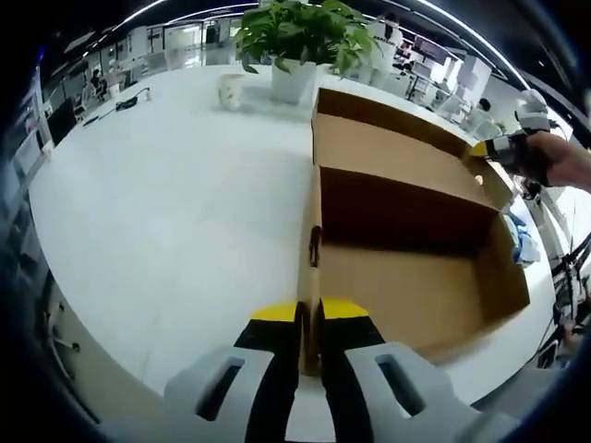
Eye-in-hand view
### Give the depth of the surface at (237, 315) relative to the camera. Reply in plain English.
Looks like 15.6 cm.

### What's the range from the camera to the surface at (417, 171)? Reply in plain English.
It's 22.7 cm away.

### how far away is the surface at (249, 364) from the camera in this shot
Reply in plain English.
Roughly 5.2 cm.

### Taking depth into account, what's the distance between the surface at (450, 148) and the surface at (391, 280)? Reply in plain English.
Around 29.2 cm, point to point.

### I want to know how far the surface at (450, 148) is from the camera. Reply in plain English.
I'd estimate 28.4 cm.

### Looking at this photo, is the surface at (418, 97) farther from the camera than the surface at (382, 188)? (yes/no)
yes

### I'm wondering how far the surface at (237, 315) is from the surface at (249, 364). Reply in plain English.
It's about 11.9 cm.

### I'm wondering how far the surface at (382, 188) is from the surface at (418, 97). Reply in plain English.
Somewhere around 427.2 cm.

